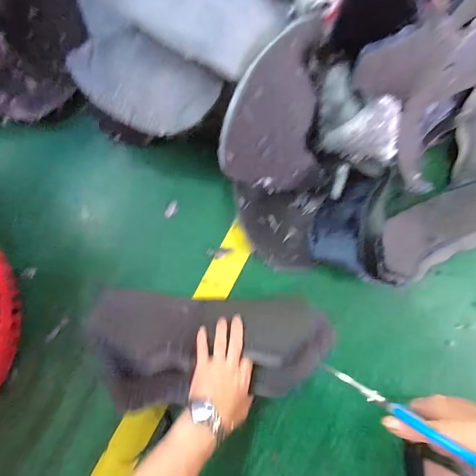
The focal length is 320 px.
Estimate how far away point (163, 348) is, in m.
0.389
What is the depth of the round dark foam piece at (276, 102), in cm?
41.5
